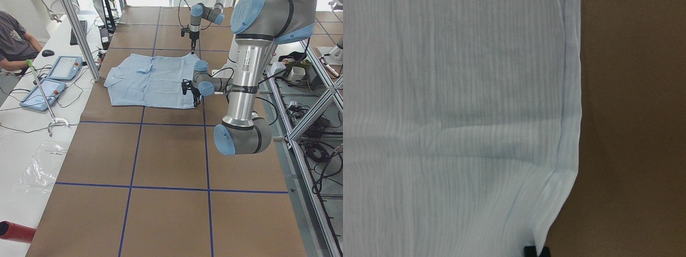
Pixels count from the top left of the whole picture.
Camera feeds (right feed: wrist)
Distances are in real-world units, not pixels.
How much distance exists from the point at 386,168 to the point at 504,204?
11.7 centimetres

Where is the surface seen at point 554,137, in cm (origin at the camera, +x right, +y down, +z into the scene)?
(3.5, 0.8, 21.7)

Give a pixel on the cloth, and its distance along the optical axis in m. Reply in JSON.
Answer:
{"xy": [557, 187], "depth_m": 0.213}

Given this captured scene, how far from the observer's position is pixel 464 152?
225 millimetres

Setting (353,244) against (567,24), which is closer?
(567,24)

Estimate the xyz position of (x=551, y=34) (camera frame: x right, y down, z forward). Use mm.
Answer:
(32, -82, 219)

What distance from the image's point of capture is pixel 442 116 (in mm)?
227

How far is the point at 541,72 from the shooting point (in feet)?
0.721

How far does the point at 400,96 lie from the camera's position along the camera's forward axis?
0.231 m

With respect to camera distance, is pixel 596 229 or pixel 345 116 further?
pixel 345 116

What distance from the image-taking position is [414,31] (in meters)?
0.231

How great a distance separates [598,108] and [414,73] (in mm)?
171

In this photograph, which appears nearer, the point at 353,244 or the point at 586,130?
the point at 586,130

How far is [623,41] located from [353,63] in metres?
0.249

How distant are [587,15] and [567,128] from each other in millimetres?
100

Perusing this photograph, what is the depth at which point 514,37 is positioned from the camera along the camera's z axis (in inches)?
8.74

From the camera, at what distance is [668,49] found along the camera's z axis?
209 millimetres

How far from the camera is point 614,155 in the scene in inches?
8.40
